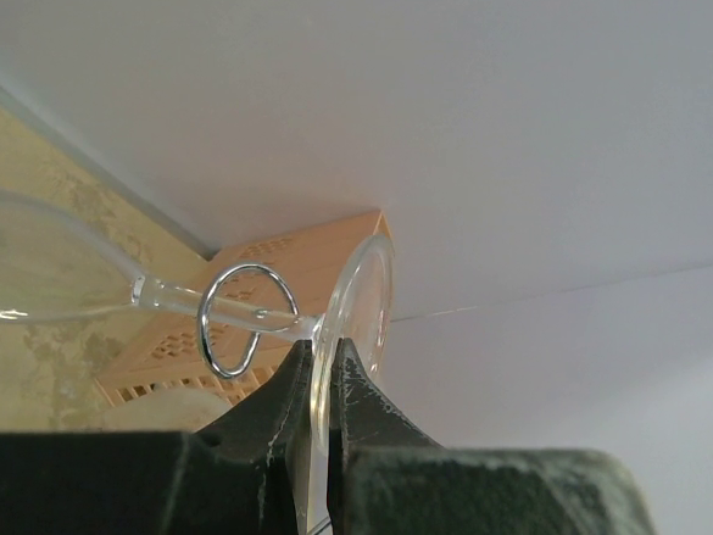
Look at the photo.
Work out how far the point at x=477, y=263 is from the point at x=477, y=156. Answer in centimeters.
28.0 centimeters.

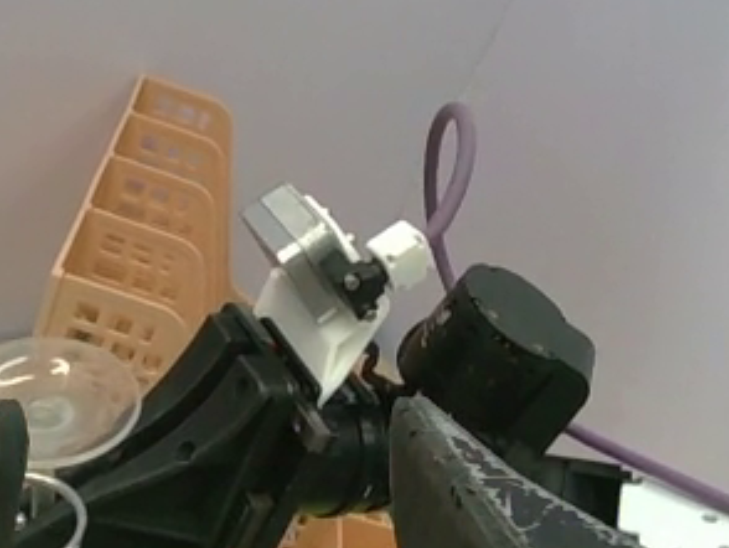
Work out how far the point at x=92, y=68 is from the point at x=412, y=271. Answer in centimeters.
51.4 centimeters.

